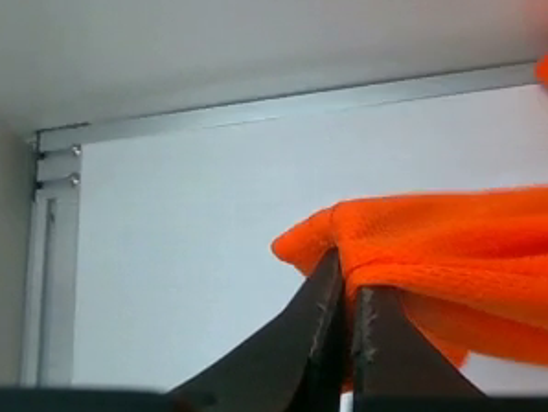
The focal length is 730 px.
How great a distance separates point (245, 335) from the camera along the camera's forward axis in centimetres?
59.4

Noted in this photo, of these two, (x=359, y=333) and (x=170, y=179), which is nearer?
(x=359, y=333)

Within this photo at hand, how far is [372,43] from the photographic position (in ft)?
1.917

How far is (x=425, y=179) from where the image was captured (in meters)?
0.609

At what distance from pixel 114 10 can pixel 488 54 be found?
1.013ft

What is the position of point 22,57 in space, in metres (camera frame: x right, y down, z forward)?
(-0.190, -0.114, 0.584)

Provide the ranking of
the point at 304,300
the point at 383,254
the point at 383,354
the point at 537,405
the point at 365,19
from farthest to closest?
the point at 365,19 → the point at 383,254 → the point at 304,300 → the point at 383,354 → the point at 537,405

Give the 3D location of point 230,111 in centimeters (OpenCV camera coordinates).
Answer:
(-3.8, -8.7, 67.0)

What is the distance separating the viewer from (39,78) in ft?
2.006

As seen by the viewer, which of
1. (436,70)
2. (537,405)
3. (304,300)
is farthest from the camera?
(436,70)

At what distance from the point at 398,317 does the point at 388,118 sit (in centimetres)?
54.6

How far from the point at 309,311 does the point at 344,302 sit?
1.0 centimetres

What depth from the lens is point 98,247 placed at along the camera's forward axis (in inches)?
25.56

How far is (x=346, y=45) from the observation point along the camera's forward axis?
23.06 inches

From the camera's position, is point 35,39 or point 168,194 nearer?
point 35,39

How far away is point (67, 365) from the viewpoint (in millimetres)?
626

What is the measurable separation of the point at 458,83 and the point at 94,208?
1.120ft

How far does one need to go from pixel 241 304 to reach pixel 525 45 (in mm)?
326

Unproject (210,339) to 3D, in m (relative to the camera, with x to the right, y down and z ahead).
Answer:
(-0.049, 0.107, 0.599)

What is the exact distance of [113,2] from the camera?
0.521 m

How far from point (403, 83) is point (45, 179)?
337 millimetres

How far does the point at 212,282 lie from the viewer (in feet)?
2.020

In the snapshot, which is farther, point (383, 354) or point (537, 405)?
point (383, 354)
